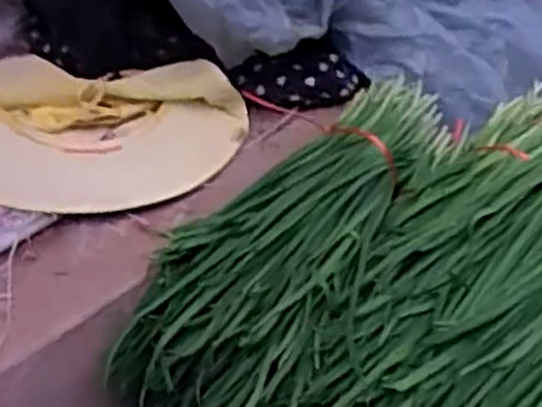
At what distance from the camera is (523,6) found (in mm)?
1029

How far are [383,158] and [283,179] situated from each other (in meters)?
0.102

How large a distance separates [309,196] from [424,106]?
18.0 centimetres

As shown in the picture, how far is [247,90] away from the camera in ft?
2.808

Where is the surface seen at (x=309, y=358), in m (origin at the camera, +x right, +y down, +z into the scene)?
(0.031, 0.125, 0.619)

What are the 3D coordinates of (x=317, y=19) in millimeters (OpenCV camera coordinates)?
(49, -195, 814)

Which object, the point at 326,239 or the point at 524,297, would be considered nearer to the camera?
the point at 524,297

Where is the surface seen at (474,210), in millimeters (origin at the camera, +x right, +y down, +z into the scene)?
(170, 6, 648)

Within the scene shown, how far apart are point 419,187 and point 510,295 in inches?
8.33

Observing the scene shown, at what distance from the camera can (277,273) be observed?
2.260ft

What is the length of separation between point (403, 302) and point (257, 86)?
1.198 feet

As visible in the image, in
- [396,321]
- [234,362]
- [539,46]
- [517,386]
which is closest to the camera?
[517,386]

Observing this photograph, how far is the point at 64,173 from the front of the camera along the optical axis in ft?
2.435

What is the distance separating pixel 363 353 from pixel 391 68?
420mm

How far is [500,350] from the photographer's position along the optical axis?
1.763 feet

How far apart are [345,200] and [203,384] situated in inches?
8.70

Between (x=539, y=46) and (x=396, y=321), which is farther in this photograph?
(x=539, y=46)

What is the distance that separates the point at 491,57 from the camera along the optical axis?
0.984m

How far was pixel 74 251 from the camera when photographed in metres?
0.697

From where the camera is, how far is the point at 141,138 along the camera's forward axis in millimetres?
825

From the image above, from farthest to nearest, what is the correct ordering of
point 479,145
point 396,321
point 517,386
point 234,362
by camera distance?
point 479,145, point 234,362, point 396,321, point 517,386

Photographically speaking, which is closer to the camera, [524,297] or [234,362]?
[524,297]

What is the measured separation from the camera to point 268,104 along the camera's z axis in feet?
2.802
